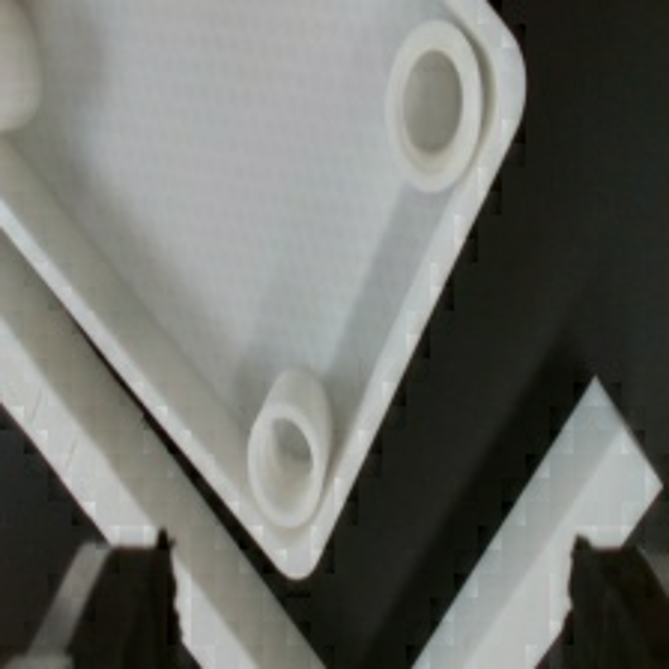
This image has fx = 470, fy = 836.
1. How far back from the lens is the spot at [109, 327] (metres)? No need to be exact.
0.21 metres
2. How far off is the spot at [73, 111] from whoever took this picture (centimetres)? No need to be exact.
22 centimetres
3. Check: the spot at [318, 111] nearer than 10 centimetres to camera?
no
